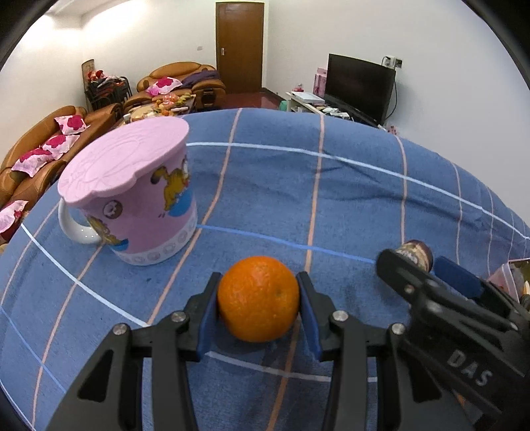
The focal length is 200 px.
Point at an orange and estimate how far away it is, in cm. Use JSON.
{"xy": [258, 295], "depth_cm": 8.8}
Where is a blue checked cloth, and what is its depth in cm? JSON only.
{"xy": [387, 190], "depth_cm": 16.2}
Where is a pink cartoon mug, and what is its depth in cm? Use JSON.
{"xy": [129, 181], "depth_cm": 8.0}
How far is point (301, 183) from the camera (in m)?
0.178
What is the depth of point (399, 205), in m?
0.160
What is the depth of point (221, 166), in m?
0.193
